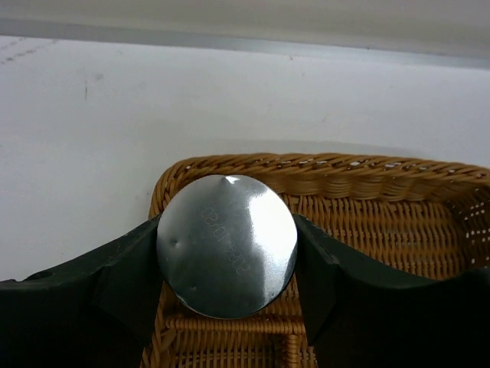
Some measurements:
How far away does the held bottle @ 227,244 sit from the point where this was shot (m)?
approximately 0.121 meters
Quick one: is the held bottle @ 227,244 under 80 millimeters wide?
yes
